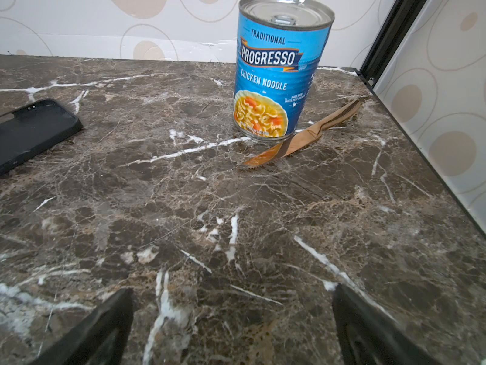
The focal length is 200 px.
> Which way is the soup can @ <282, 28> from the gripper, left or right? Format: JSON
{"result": "right"}
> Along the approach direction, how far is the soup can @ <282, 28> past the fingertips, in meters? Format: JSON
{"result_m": 0.127}
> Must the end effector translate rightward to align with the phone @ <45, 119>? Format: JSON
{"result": false}
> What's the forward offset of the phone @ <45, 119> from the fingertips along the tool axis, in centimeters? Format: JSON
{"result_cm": 18.4}
